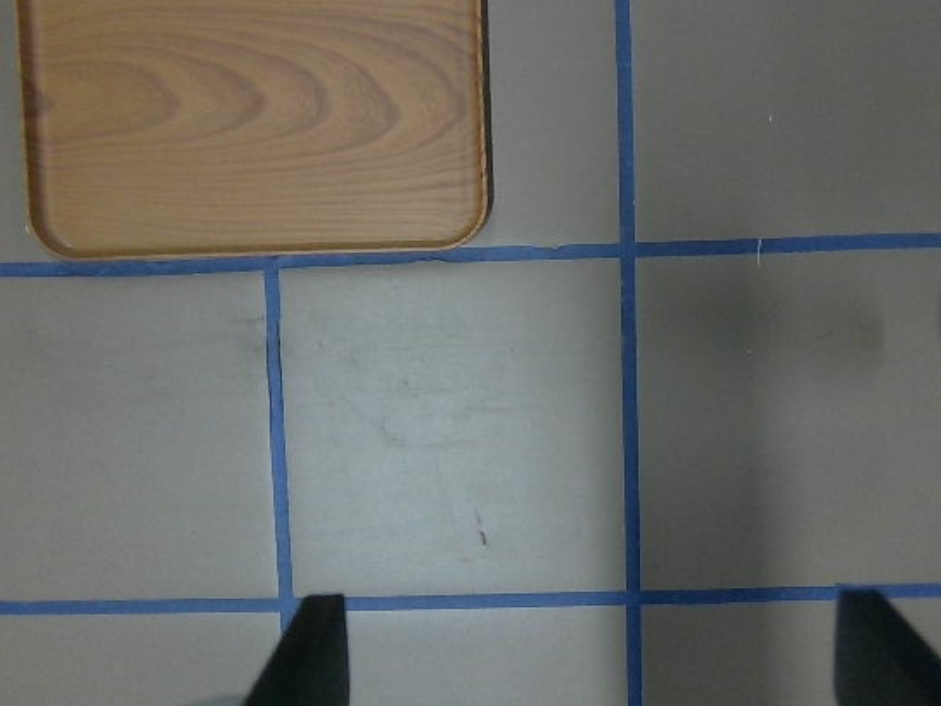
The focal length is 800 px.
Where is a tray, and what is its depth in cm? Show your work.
Location: (251, 78)
Edges: (21, 92), (486, 76)
Size in pixels = √((486 − 21)² + (92 − 76)²) = 465 px
Actual size ≈ 31.2 cm
Distance from the camera = focal length × actual size ÷ size in pixels = 800 × 31.2 ÷ 465 = 53.7 cm
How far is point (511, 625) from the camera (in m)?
0.555
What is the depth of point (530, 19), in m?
0.527
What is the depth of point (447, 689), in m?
0.559
